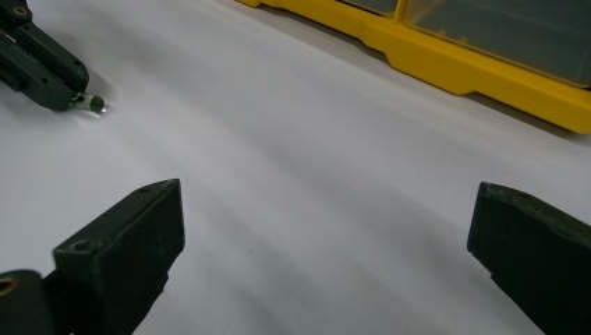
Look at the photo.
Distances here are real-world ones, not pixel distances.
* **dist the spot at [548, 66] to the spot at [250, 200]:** 0.177 m
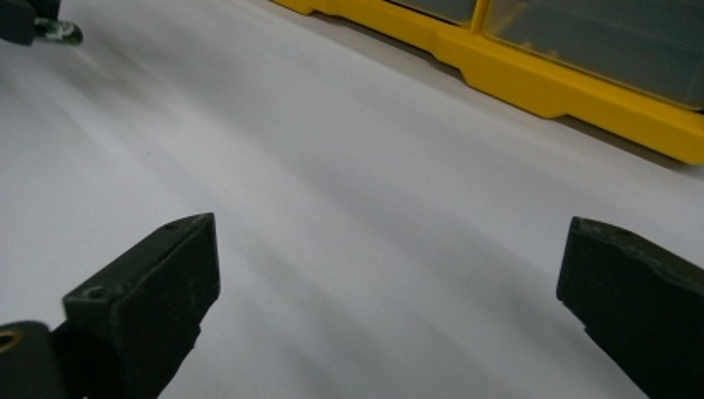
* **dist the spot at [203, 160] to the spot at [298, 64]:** 0.096 m
